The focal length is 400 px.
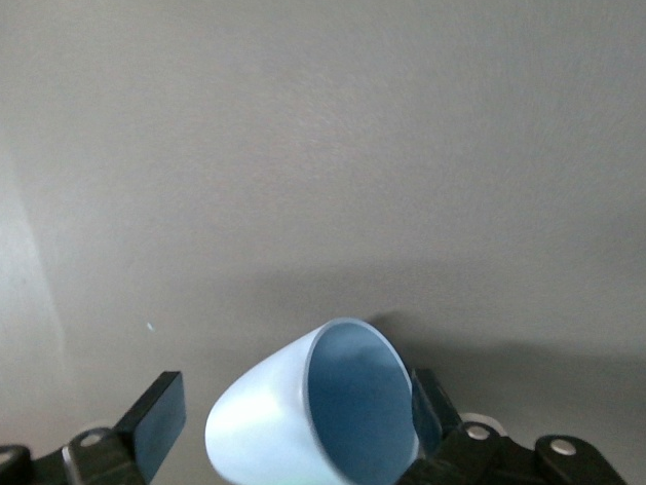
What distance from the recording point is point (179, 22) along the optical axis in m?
0.25

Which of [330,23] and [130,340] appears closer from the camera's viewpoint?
[330,23]

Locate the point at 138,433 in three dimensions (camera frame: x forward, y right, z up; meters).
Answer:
(0.115, -0.054, -0.056)

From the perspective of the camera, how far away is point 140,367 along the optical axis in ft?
1.11

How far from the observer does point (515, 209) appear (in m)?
0.18

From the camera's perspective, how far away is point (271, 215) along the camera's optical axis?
243mm

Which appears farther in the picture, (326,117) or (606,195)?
(326,117)

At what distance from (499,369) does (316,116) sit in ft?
0.53

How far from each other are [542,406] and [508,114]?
0.449ft

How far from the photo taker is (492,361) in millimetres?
195

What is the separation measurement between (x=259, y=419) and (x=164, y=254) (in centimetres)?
17.3

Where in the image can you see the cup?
[312,410]

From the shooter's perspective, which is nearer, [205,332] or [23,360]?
[205,332]

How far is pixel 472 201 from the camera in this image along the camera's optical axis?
0.610 feet

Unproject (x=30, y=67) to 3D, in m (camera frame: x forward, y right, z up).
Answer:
(0.335, -0.246, 0.147)

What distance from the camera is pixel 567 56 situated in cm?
15.8

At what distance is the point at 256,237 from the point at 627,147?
19.2 cm

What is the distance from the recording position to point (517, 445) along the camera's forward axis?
108 mm
